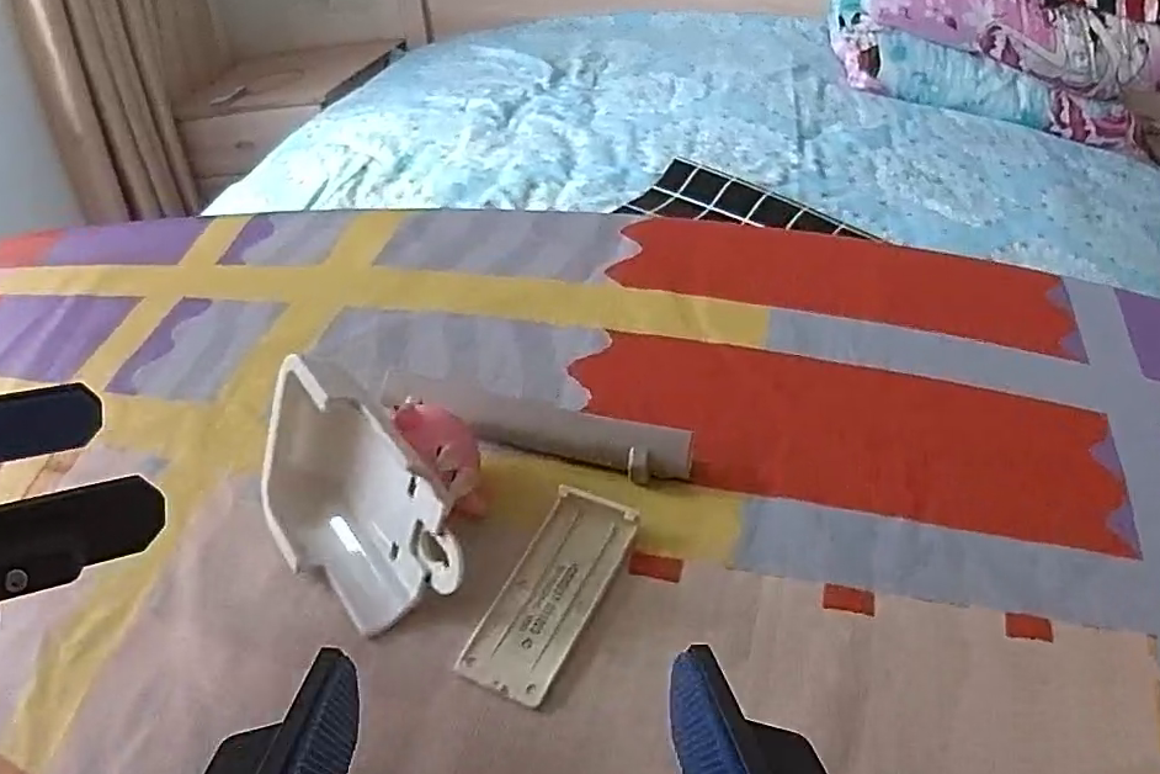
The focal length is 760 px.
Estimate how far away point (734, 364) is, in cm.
20.2
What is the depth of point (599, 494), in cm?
17.8
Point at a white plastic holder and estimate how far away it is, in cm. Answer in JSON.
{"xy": [351, 510], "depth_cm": 17.1}
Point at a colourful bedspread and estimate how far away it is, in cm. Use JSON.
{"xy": [837, 621], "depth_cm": 14.8}
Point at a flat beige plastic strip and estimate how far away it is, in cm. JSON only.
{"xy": [548, 597], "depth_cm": 16.2}
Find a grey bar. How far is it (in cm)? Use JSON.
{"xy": [585, 436], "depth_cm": 17.8}
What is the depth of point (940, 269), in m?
0.220
